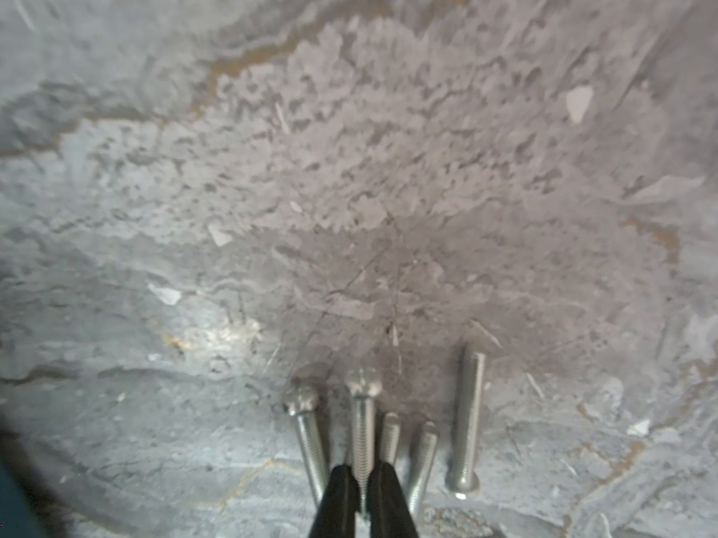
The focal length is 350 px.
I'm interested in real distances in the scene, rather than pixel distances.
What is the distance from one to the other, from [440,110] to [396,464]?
8.9 centimetres

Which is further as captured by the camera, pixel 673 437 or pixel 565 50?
pixel 673 437

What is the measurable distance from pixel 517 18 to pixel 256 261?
68 millimetres

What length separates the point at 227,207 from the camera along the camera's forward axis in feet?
0.251

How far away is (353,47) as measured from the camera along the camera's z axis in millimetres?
67

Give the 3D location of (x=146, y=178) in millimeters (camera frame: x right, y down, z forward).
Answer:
(-44, -17, 75)

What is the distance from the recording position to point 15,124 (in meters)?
0.071

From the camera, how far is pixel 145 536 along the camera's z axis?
113 mm

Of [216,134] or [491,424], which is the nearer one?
[216,134]

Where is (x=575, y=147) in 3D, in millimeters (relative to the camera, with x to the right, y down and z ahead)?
(45, -23, 72)

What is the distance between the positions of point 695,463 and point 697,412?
20 millimetres

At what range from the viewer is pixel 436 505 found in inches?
4.27

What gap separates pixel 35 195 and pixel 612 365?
14.1 cm

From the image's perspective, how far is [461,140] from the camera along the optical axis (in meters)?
0.072

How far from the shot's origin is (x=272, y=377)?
0.301 ft

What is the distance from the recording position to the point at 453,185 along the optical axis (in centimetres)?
7.5

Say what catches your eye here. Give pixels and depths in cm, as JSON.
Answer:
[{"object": "threaded silver screw", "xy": [364, 408], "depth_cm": 9.3}]
